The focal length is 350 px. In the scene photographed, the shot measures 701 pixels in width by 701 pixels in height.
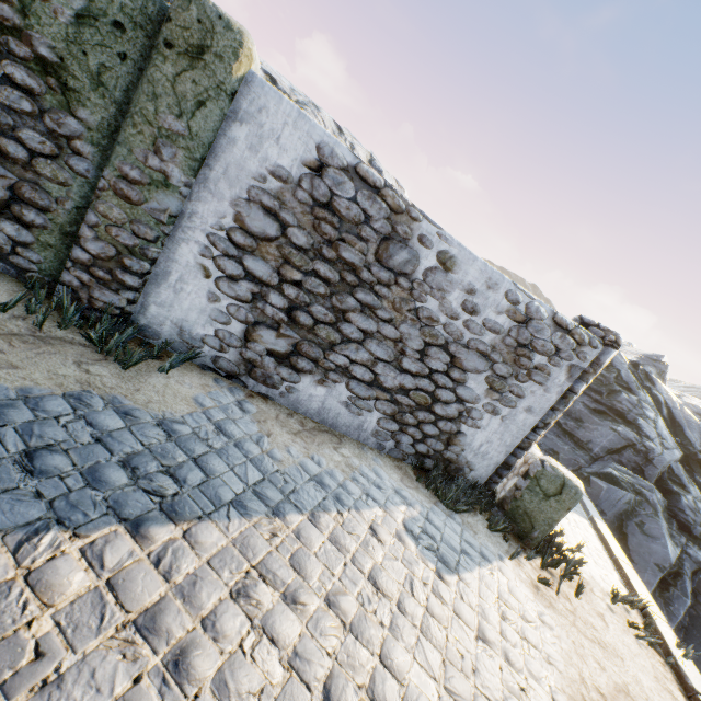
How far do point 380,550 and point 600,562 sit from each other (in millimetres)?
5634

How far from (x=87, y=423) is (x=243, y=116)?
3093 millimetres

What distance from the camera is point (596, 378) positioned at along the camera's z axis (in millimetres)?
13430

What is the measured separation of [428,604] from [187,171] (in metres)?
4.61

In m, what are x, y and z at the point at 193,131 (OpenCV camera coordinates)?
(-1.48, -2.06, 3.30)

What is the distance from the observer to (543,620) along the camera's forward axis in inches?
152

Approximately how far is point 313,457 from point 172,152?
3.42 m

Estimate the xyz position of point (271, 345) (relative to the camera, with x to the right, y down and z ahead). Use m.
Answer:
(-0.98, -0.06, 4.30)

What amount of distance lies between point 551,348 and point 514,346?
56 cm

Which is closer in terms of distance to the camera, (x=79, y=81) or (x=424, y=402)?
(x=79, y=81)

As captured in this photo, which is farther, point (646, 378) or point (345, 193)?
point (646, 378)

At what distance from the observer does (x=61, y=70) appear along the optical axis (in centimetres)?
312

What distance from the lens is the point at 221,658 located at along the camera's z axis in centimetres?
189

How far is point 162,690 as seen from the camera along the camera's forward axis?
1.65m

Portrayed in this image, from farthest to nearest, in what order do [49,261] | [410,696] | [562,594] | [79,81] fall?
[562,594], [49,261], [79,81], [410,696]

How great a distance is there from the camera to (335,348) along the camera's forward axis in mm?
4438

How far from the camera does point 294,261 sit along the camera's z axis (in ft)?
13.1

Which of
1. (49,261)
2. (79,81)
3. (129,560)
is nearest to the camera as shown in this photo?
(129,560)

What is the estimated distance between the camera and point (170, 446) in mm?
2936

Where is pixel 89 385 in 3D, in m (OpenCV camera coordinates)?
(-2.24, 0.30, 3.00)

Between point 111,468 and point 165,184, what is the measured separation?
263 centimetres

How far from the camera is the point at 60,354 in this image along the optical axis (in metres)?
3.11
